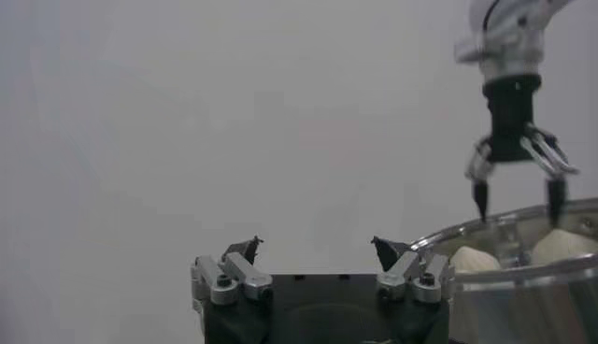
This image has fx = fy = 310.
What's the difference between how far the surface at [187, 29] is and how far the surface at [572, 311] is from the camera in inches? -> The surface at [187, 29] is farther from the camera than the surface at [572, 311] by 16.5 inches.
